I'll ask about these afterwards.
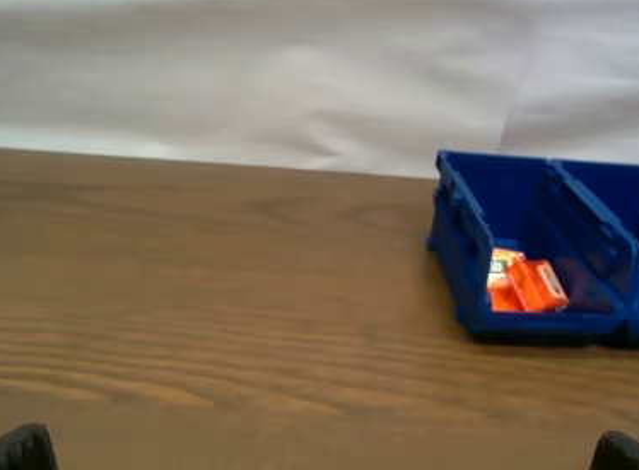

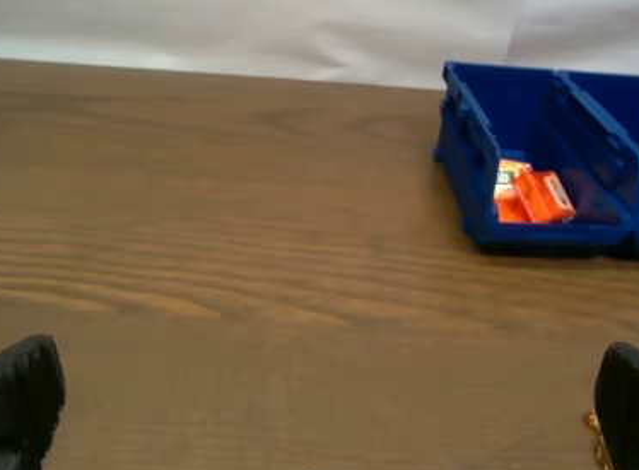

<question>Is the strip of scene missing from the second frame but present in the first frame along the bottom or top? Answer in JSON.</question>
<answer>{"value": "top"}</answer>
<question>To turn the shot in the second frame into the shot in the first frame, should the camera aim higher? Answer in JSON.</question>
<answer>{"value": "yes"}</answer>
